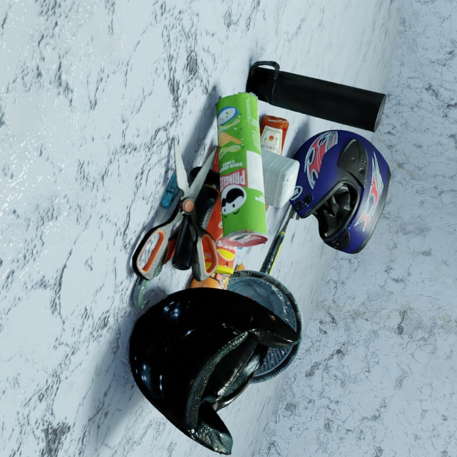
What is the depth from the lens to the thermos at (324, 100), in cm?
105.0
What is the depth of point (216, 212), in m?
0.966
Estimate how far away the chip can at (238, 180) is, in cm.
92.0
